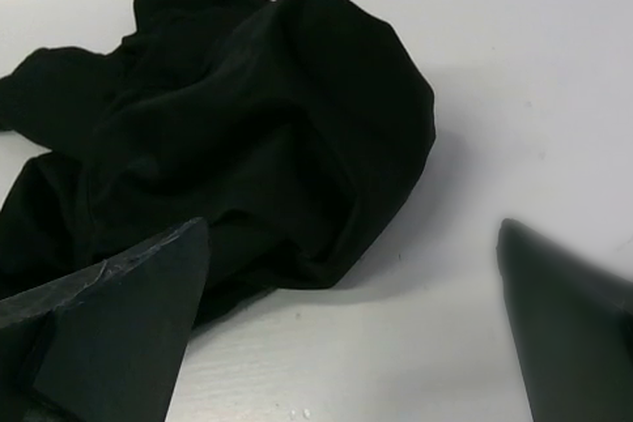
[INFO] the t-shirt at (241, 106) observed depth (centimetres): 21
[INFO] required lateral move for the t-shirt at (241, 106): left
